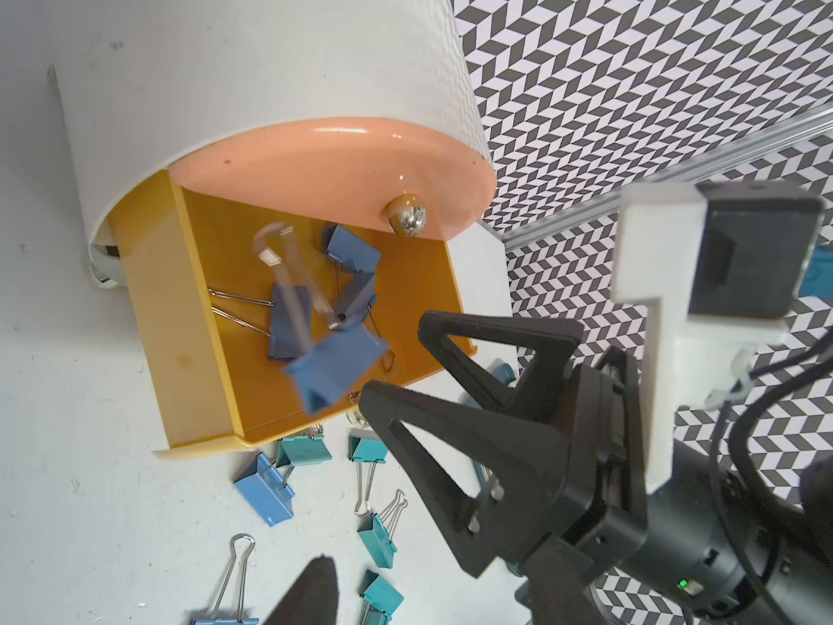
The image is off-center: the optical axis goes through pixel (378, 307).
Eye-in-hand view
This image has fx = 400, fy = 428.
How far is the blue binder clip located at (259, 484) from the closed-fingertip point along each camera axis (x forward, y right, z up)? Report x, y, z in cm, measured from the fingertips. (23.9, -12.9, -6.5)
